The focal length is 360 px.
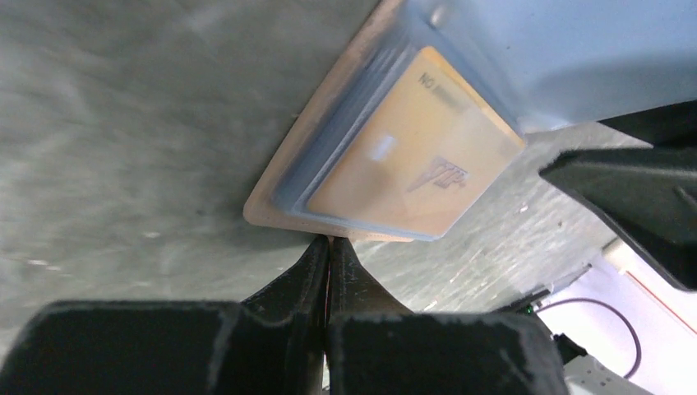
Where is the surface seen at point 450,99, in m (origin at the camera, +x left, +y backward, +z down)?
(-0.029, -0.102, -0.029)

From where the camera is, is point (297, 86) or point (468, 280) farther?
point (468, 280)

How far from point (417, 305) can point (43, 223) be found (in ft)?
0.894

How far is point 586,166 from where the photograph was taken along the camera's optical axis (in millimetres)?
105

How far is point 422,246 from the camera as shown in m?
0.212

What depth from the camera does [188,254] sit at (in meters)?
0.117

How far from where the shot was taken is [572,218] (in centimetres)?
35.3

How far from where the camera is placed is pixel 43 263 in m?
0.092

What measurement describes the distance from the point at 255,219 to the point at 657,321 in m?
0.908

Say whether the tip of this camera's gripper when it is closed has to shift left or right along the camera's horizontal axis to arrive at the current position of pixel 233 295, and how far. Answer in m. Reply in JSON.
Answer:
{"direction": "left", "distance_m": 0.042}

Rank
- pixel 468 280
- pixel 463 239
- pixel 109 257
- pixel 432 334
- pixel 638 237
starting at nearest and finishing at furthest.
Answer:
1. pixel 432 334
2. pixel 109 257
3. pixel 638 237
4. pixel 463 239
5. pixel 468 280

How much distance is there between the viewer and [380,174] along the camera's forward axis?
110 mm

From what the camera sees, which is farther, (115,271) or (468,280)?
(468,280)

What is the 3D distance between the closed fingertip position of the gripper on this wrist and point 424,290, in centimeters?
15.7

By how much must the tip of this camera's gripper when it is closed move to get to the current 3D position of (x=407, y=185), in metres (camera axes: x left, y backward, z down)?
(-0.026, 0.028, -0.022)

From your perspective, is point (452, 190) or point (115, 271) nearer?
point (115, 271)

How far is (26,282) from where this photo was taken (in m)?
0.094

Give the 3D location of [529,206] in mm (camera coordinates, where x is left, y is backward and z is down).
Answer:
(-132, -257, 5)

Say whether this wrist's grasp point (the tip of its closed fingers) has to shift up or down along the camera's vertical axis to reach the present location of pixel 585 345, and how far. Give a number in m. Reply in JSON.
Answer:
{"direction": "down", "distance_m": 0.318}

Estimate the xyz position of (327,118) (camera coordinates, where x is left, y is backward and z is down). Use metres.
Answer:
(0.005, -0.095, -0.022)

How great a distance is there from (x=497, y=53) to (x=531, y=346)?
0.305ft

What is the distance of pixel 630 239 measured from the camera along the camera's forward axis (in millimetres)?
125

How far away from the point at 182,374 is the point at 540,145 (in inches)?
7.92

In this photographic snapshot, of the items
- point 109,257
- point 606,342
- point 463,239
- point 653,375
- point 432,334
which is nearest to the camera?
point 432,334

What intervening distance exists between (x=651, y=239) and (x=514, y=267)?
0.924ft

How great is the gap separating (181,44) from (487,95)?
0.088 meters

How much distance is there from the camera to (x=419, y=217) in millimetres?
141
